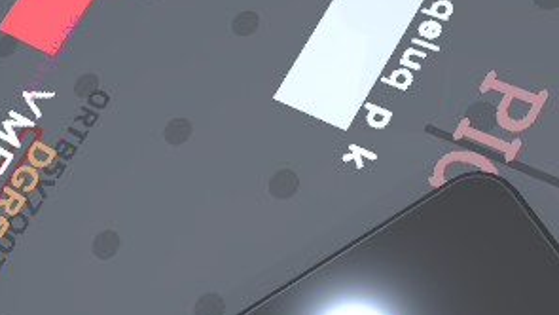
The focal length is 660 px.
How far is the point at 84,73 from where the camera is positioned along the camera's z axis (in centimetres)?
19.8

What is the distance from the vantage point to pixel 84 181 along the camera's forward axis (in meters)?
0.18

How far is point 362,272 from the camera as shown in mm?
140

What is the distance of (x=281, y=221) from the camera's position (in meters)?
0.16

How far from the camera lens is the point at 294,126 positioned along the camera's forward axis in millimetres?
169

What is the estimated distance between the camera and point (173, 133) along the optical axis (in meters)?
0.18
